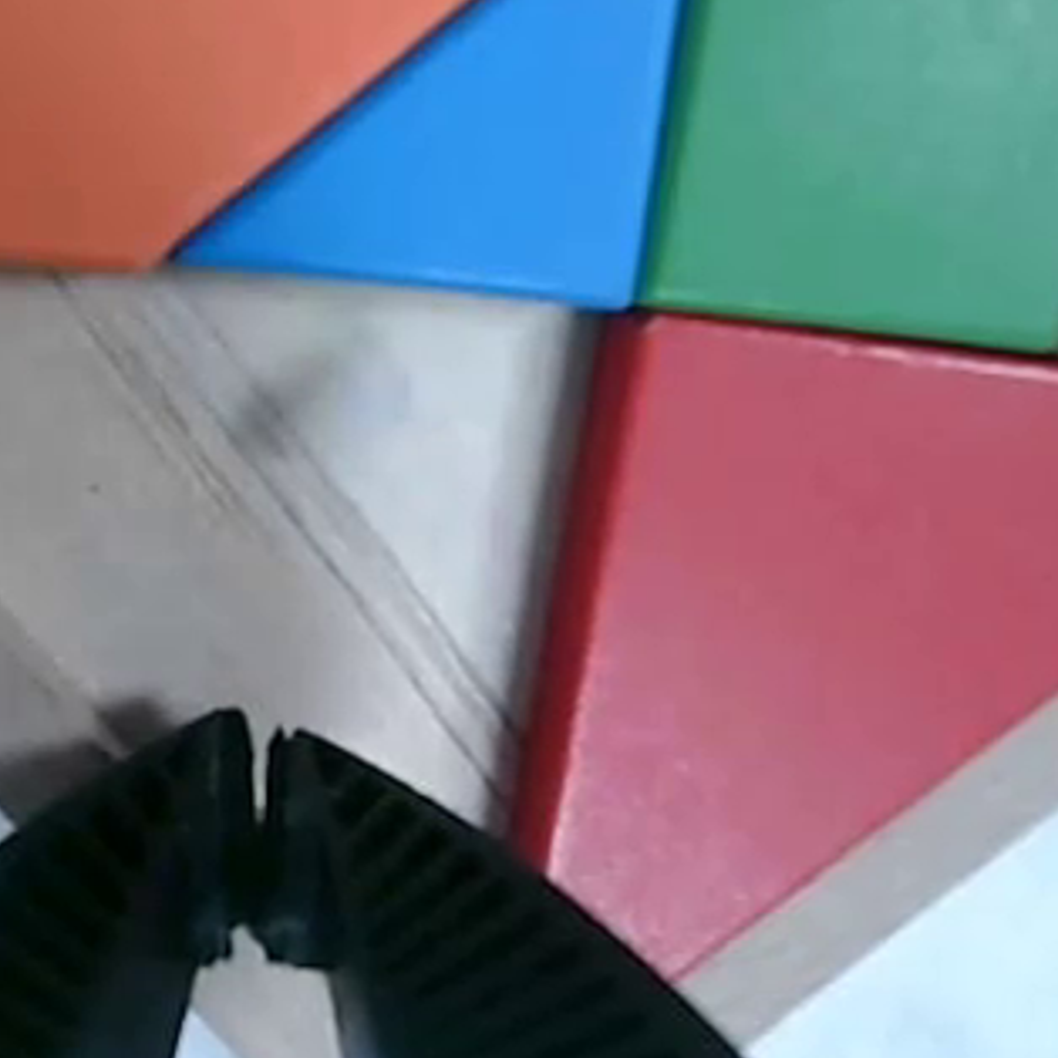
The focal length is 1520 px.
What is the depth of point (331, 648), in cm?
13.0
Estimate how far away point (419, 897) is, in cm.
10.4
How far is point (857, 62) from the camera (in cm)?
12.1
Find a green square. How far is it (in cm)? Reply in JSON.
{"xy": [914, 25], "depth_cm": 12.1}
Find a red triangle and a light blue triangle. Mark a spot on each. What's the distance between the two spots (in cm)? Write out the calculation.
Red triangle: pixel (847, 554), depth ≈ 13.2 cm
Light blue triangle: pixel (493, 166), depth ≈ 11.8 cm
Difference in the image plane ≈ 4.4 cm
Depth difference = 13.2 − 11.8 = 1.4 cm
Straight-line distance = √(difference in the image plane² + depth difference²) = √(4.4² + 1.4²) = 4.6 cm
